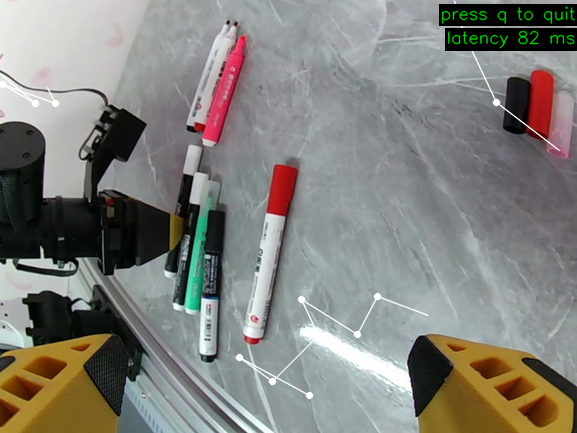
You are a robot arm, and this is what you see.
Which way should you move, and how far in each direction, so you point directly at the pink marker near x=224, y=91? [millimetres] 44 mm to the left, then 23 mm up
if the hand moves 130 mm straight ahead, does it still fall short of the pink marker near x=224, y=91 Yes
